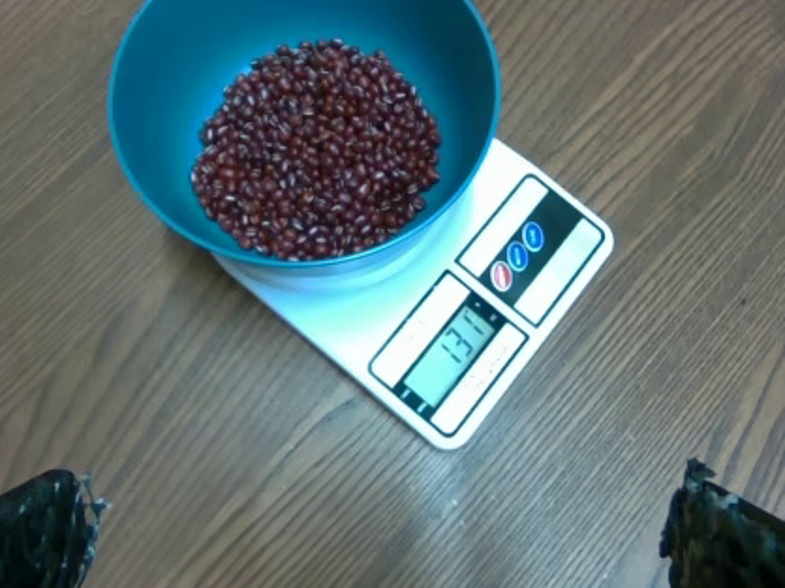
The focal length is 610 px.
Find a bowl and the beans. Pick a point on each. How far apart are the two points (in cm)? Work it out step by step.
Bowl: pixel (160, 64), depth ≈ 28.5 cm
Beans: pixel (318, 147), depth ≈ 30.4 cm
Offset across the image ≈ 8.0 cm
Depth offset = 30.4 − 28.5 = 1.9 cm
Total distance = √(offset across the image² + depth offset²) = √(8.0² + 1.9²) = 8.2 cm
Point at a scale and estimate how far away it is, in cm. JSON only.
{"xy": [487, 329], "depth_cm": 31.4}
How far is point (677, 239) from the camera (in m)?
0.347
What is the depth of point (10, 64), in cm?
38.4
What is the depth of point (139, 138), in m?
0.269
